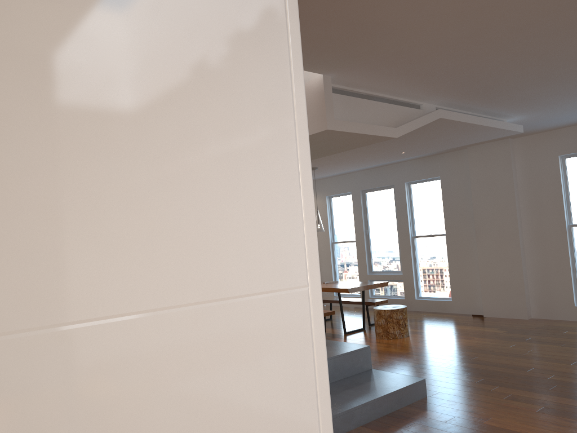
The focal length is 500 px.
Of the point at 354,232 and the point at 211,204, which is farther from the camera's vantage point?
the point at 354,232

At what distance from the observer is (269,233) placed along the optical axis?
0.83 m

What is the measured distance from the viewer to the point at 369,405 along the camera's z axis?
381cm

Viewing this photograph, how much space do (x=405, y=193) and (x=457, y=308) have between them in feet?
7.21

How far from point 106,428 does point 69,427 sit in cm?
5

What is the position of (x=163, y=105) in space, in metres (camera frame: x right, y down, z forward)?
(-0.18, -0.16, 0.72)

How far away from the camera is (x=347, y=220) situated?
34.1 ft

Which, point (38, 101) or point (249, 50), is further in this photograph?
point (249, 50)

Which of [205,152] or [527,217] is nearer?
[205,152]

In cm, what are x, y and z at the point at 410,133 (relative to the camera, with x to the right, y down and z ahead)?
(138, -94, 567)

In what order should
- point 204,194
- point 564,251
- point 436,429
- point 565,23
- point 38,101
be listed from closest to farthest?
point 38,101 → point 204,194 → point 565,23 → point 436,429 → point 564,251

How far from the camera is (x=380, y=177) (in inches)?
376

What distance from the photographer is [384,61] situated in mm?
3753

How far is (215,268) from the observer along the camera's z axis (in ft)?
2.48

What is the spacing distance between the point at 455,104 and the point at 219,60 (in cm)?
486

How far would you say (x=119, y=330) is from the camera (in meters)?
0.65

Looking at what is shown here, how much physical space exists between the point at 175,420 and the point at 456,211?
8.21 m

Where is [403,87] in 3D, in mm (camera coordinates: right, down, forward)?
(1023, -1153, 4456)

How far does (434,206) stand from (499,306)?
80.6 inches

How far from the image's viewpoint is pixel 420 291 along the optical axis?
9.02 m

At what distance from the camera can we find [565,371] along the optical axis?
15.3 feet

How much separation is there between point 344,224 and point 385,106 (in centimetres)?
595

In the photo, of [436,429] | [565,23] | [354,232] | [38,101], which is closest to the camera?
[38,101]
